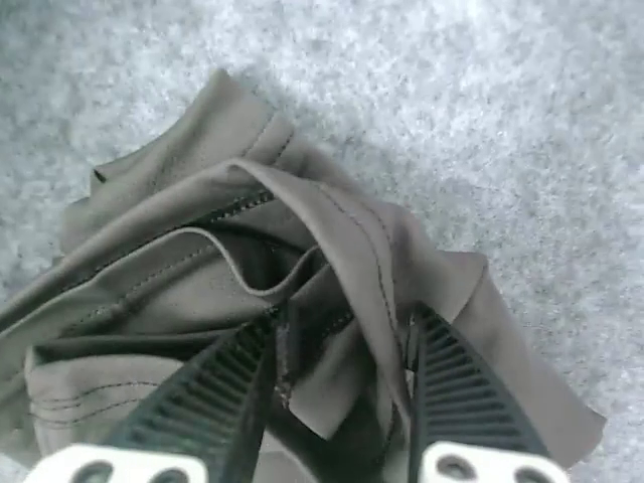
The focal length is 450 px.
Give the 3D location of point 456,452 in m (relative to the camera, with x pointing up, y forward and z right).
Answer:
(-0.034, 0.075, 0.020)

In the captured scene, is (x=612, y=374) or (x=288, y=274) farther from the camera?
(x=612, y=374)

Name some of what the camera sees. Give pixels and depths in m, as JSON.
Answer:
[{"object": "olive shirt", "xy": [191, 273], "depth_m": 0.141}]

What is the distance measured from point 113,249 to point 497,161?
4.77 inches

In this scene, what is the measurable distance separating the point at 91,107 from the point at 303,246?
2.94 inches

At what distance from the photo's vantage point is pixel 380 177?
144 millimetres

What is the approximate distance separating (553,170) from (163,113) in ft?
0.40

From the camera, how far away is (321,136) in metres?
0.14

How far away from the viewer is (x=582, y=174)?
0.485ft

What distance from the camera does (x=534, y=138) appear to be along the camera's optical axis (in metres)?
0.14

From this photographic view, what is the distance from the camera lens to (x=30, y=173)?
0.453 feet

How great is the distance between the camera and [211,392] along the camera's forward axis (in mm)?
93

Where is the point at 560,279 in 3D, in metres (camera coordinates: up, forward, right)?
(-0.013, 0.158, 0.079)

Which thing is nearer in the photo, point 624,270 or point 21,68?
point 21,68

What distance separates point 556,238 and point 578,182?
19 mm

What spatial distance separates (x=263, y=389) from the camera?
105 millimetres

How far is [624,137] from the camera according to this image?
14.6 cm
